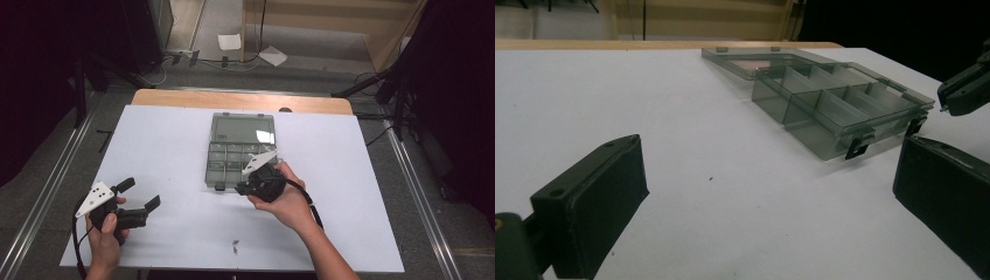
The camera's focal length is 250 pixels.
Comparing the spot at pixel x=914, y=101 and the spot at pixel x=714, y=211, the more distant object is the spot at pixel x=914, y=101.
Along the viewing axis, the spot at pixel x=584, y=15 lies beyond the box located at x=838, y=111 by 223.2 cm.
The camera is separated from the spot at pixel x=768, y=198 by 19.7 cm.
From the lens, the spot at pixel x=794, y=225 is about 18.2 cm away.
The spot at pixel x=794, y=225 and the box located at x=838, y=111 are 14.2 cm apart.
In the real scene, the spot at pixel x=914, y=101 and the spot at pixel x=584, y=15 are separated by 306.4 cm, point to point.
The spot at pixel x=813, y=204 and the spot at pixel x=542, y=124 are 23.9 cm apart.
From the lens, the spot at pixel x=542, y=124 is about 21.7 cm away.
